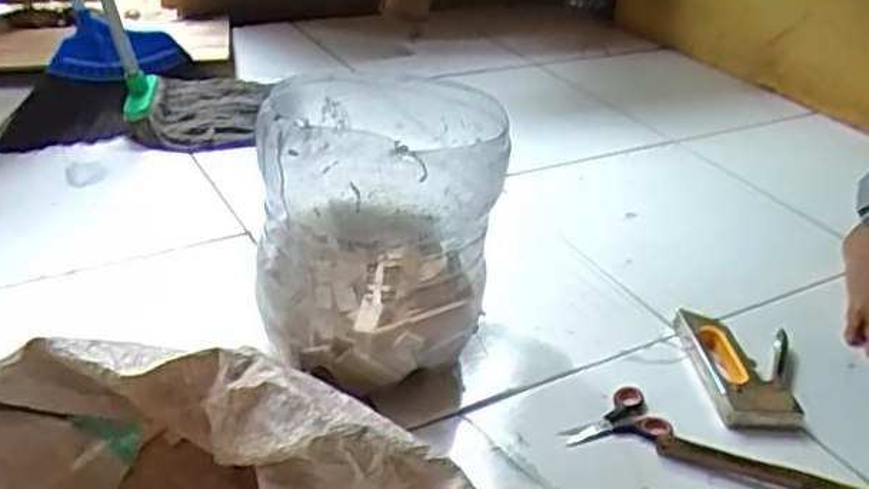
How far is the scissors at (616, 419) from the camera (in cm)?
87.2
